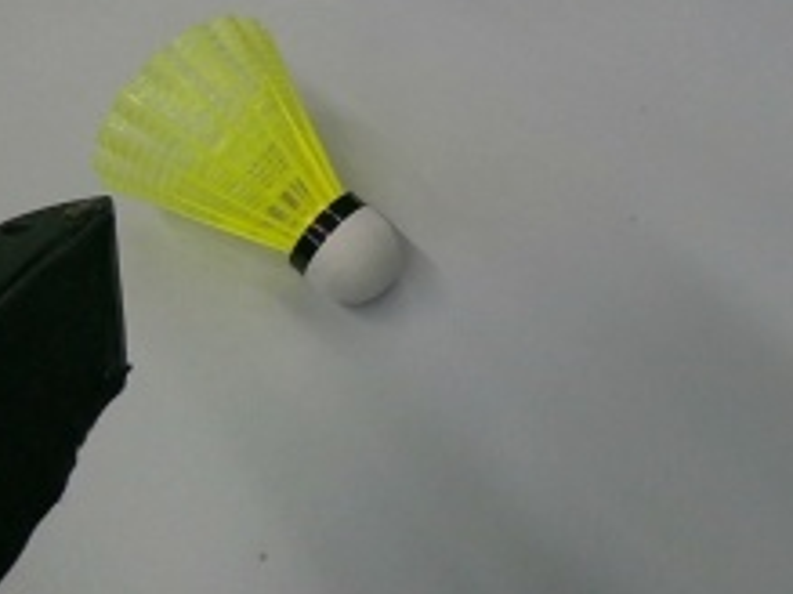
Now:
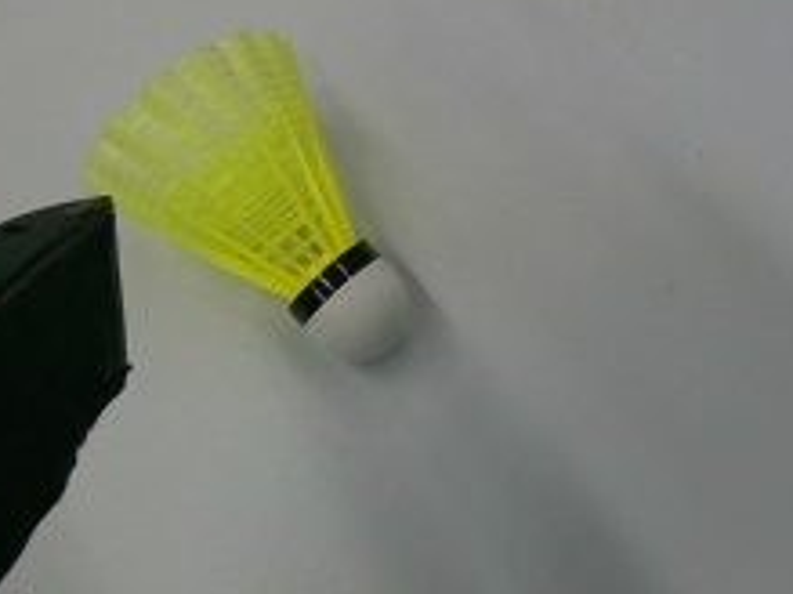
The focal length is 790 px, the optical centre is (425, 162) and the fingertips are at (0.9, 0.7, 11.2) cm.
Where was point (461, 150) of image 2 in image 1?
[430, 123]
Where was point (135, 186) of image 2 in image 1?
[142, 155]
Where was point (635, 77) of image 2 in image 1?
[580, 53]
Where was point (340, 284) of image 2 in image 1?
[333, 228]
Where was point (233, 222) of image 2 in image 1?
[232, 180]
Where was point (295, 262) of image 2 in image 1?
[290, 214]
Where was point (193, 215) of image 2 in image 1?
[195, 176]
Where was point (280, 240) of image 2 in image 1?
[276, 193]
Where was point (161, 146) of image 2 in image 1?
[164, 114]
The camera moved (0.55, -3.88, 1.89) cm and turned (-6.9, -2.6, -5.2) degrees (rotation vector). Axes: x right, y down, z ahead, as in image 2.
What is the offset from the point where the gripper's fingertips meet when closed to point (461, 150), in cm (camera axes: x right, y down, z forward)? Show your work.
Same point in image 1: (430, 123)
Lens distortion: small
With the camera's turn undone = (430, 123) rotated by (6.9, 2.6, 5.2) degrees = (474, 29)
Shift in y = 29 − 150 = -121 px
Pixels from centre = 29 − 162 = -133 px
Depth = (focal length × move down − pixels from centre × move ahead) ÷ shift = (790 × (-3.88) − (-133) × 1.89) ÷ (-121) = (-3065.2 − (-251.37)) ÷ (-121) = -2813.83 ÷ (-121) = 23.3 cm
Right of the camera = (x − centre x) × depth ÷ focal length = (461 − 425) × 23.3 ÷ 790 = 1.1 cm
Down from the camera = (y − centre y) × depth ÷ focal length = (150 − 162) × 23.3 ÷ 790 = -0.4 cm
From the fingertips = (right, down, depth) − fingertips = (1.1, -0.4, 23.3) − (0.9, 0.7, 11.2) = (0.2, -1.1, 12.1) cm
If I closed now, would that point be between the fingertips? no
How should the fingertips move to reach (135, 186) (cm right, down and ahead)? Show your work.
Same point in image 1: (142, 155)
Lens distortion: small
With the camera's turn undone = (142, 155) rotated by (6.9, 2.6, 5.2) degrees = (185, 36)
Shift in y = 36 − 186 = -150 px
Pixels from centre = 36 − 162 = -126 px
Depth = (focal length × move down − pixels from centre × move ahead) ÷ shift = (790 × (-3.88) − (-126) × 1.89) ÷ (-150) = (-3065.2 − (-238.14)) ÷ (-150) = -2827.06 ÷ (-150) = 18.8 cm
Right of the camera = (x − centre x) × depth ÷ focal length = (135 − 425) × 18.8 ÷ 790 = -6.9 cm
Down from the camera = (y − centre y) × depth ÷ focal length = (186 − 162) × 18.8 ÷ 790 = 0.6 cm
From the fingertips = (right, down, depth) − fingertips = (-6.9, 0.6, 18.8) − (0.9, 0.7, 11.2) = (-7.8, -0.1, 7.6) cm
If I closed now, would that point be between the fingertips? no
